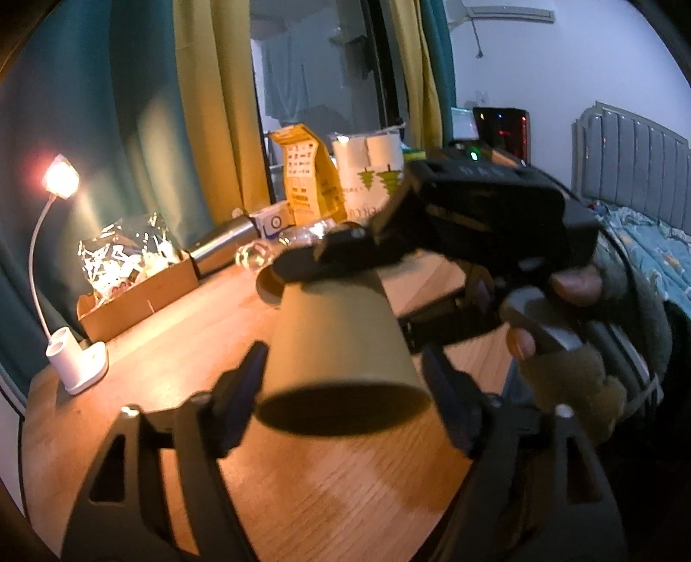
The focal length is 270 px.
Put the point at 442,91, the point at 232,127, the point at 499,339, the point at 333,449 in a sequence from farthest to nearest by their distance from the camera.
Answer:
the point at 442,91 → the point at 232,127 → the point at 499,339 → the point at 333,449

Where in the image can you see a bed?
[648,242]

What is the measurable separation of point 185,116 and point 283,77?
1.36 meters

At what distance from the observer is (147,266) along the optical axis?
405 mm

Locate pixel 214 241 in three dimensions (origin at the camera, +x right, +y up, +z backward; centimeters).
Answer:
(-26.9, 8.3, -50.0)

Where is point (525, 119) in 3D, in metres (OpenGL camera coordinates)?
(1.346, 1.199, -1.342)

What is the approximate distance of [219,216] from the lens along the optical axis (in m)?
0.55

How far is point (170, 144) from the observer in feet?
1.23

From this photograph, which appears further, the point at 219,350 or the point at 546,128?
the point at 546,128

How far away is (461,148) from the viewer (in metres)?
0.16

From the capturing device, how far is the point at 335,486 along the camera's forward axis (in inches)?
6.09

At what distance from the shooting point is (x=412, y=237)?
11.3 centimetres

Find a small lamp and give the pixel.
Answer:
(61,182)

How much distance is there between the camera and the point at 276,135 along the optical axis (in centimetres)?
53.1

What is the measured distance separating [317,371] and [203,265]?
19.58 inches

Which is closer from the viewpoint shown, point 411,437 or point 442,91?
point 411,437

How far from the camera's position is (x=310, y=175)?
21.57 inches

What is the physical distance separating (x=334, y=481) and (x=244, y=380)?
14.0 centimetres

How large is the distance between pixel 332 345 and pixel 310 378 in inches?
0.55
